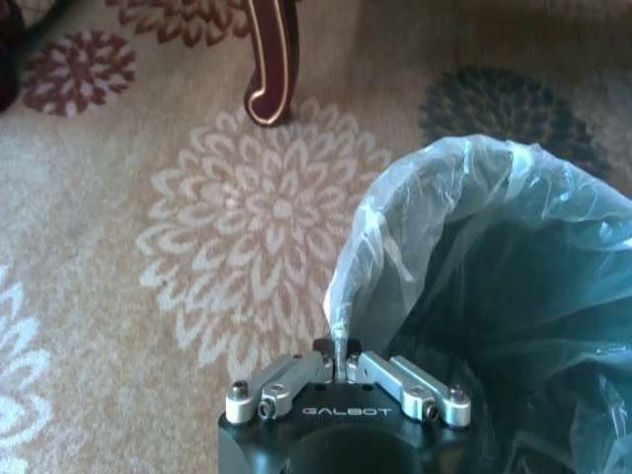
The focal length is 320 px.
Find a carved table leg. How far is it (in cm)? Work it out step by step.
Location: (272, 69)
Edges: (255, 63), (299, 63)
Span in pixels = 299 - 255 = 44 px
Actual span ~ 7.3 cm
Distance from the camera = focal length * actual span / span in pixels = 320 * 7.3 / 44 = 53.1 cm
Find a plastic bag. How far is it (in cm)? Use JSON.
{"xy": [415, 227], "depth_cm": 21.4}
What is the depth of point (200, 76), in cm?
67.2
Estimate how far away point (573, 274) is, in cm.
21.9
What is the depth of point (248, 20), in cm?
49.4
